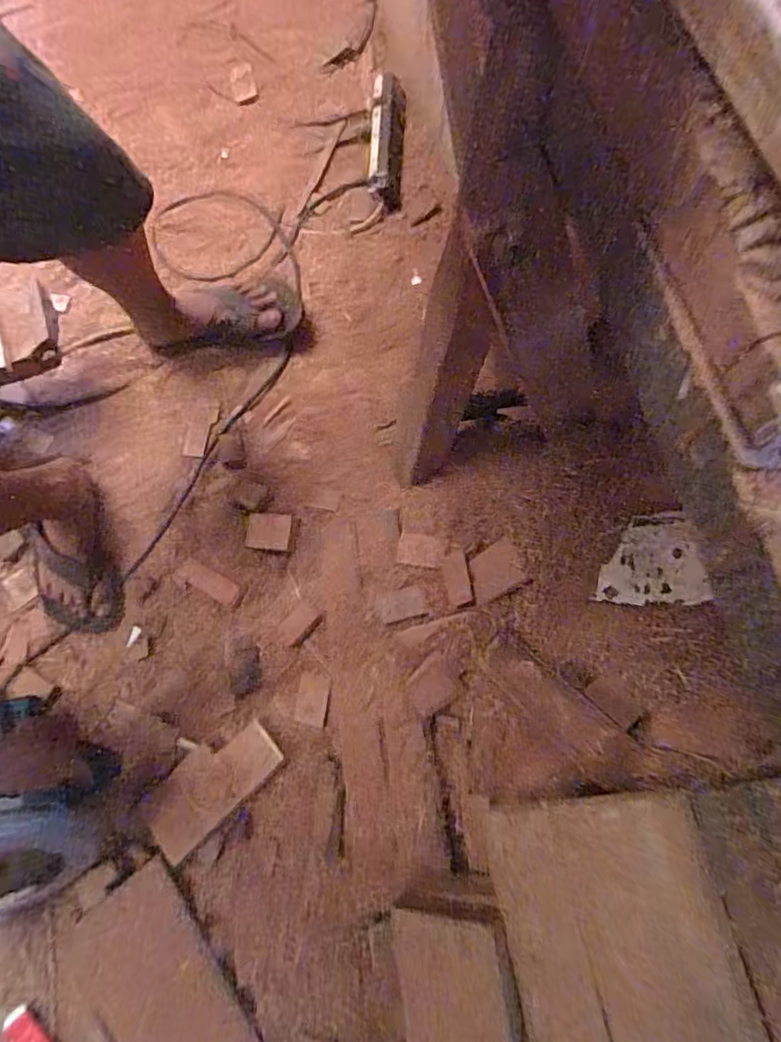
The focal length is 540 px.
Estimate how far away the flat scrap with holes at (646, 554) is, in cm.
54.4
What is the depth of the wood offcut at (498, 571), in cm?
64.0
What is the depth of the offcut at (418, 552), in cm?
73.0
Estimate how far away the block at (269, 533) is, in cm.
82.4
